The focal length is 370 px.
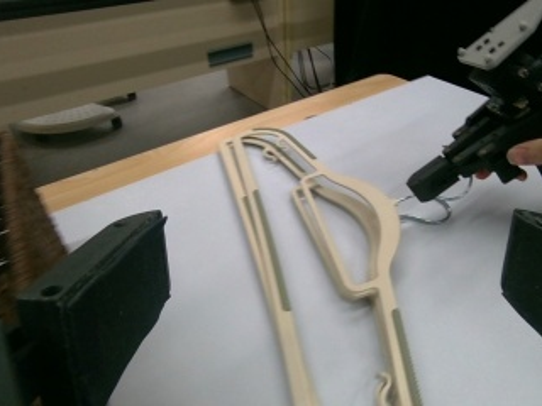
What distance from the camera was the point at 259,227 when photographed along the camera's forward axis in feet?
1.179

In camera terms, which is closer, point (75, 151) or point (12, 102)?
point (12, 102)

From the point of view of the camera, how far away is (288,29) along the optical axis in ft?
5.247

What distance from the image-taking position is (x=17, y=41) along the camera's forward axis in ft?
3.815

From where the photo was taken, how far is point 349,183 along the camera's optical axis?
1.303 ft

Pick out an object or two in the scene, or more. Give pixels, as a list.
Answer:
- wire hook [447, 213]

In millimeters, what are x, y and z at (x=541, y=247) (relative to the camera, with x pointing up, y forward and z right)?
(-10, 77, 60)

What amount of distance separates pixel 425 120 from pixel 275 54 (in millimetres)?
1265

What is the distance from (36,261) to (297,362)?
170 millimetres

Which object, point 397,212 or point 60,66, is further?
point 60,66

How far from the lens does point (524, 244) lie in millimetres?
82

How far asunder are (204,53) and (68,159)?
0.752m

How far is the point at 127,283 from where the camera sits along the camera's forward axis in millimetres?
75

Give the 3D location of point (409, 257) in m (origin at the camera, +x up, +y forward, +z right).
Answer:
(-0.049, 0.320, 0.124)

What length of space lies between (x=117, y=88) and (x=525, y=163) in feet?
4.599

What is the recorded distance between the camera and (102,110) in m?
1.781

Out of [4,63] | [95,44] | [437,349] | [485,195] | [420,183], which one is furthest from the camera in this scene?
[95,44]

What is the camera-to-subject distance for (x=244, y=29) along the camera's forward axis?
1505 millimetres
